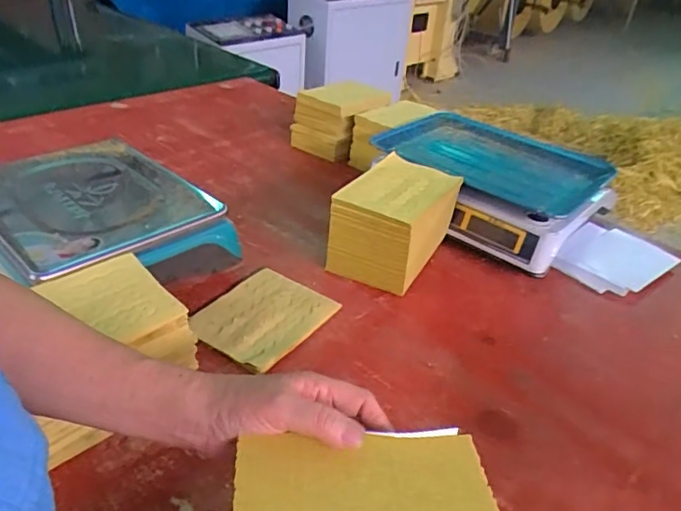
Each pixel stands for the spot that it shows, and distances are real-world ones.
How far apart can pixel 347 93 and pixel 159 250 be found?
572 millimetres

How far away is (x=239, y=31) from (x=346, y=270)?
174.0 centimetres

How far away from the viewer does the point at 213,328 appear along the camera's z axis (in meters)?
0.607

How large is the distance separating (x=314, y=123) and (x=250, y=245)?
35.5 centimetres

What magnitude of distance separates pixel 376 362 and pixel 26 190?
47.3 centimetres

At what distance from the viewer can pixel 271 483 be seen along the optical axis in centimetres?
32.8

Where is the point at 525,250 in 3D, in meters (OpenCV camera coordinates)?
(0.255, -0.007, 0.723)

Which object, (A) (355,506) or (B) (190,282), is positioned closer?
(A) (355,506)

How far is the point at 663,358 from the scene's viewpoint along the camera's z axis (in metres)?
0.629

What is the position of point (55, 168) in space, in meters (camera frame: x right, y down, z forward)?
(-0.376, -0.115, 0.693)

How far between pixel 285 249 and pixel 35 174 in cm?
34.0

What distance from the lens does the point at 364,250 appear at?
67.6 cm

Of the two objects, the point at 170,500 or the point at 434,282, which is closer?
the point at 170,500

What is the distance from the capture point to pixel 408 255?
65.1cm

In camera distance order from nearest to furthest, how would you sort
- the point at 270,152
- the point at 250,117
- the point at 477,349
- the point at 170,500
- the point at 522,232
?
the point at 170,500 < the point at 477,349 < the point at 522,232 < the point at 270,152 < the point at 250,117

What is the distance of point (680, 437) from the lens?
1.727 ft

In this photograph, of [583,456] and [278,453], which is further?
[583,456]

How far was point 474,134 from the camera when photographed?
92.8 cm

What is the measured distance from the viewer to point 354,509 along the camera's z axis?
0.318 meters

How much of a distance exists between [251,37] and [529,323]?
1868 mm

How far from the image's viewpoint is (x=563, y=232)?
2.379 feet

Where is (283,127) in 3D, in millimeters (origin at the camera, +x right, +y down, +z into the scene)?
(-122, -273, 1116)

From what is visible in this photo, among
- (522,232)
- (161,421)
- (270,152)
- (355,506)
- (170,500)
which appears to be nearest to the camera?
(355,506)
